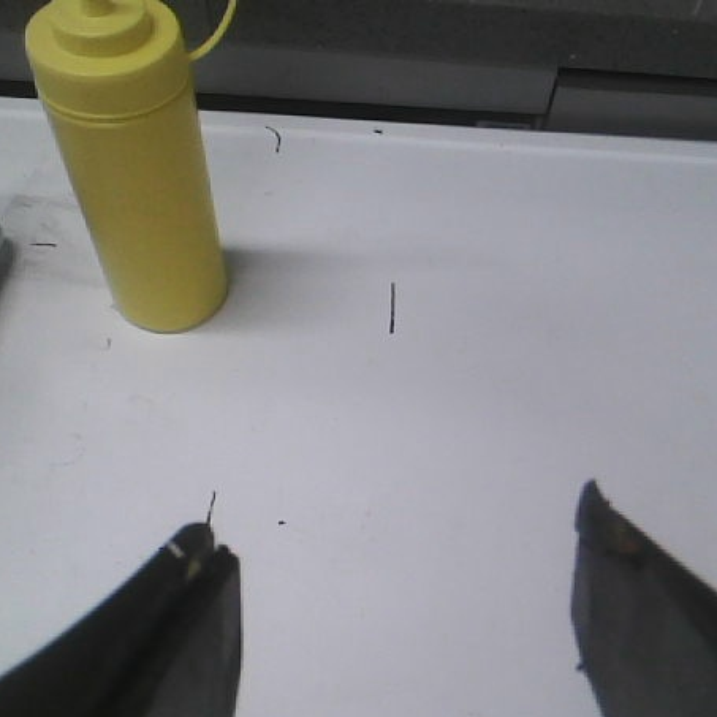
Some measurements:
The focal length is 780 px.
- the bottle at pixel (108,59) lateral displacement from the gripper axis: left 0.111 metres
- Up/down to aim the fingers at the bottle (camera frame): up
